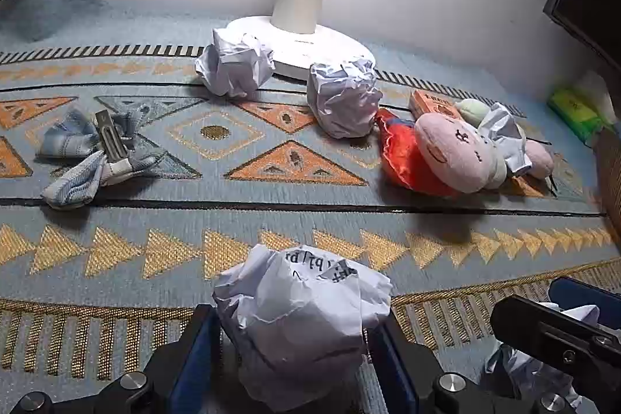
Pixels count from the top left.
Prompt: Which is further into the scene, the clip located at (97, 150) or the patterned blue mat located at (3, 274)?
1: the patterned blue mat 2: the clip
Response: 2

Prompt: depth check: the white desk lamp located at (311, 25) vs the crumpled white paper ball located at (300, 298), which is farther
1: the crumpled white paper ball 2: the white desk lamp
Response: 2

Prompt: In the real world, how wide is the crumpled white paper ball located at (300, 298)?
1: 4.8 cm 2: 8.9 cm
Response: 1

